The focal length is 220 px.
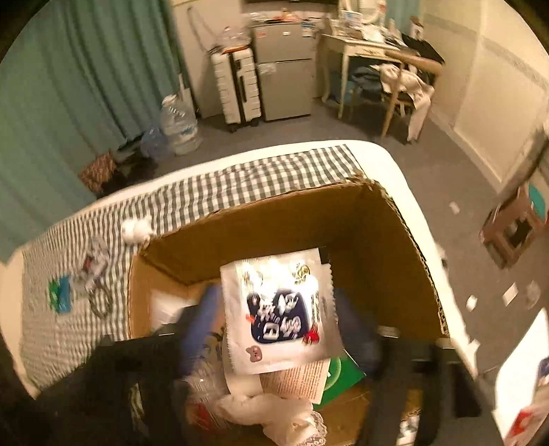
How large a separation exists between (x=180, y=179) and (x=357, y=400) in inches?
20.61

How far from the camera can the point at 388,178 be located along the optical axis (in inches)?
15.46

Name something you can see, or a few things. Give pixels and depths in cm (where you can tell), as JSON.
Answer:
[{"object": "printed paper sheet", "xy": [295, 379]}, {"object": "white packet", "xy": [277, 308]}, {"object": "lace-trimmed white cloth", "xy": [277, 414]}, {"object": "open cardboard box", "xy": [351, 220], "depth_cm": 27.6}]

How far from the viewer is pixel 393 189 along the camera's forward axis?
377 millimetres

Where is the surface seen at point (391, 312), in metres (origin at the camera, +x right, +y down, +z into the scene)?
(0.145, 0.109, 0.222)

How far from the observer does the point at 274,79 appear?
1.243 metres

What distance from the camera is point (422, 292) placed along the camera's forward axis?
16.5cm

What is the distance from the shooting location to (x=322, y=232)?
28.2cm

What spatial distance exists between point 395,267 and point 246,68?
1.427 meters

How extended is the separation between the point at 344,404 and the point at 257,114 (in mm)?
1651

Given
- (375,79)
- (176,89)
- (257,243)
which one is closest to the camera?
(257,243)

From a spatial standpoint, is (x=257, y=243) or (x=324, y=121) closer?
(x=257, y=243)

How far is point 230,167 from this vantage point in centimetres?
44.7

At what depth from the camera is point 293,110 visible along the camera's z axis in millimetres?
1490

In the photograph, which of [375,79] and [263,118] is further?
[263,118]

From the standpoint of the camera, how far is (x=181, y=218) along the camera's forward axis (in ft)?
1.275

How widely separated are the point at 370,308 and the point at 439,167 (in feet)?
4.943

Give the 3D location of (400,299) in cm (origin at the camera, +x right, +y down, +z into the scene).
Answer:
(14.3, 8.6, 20.3)
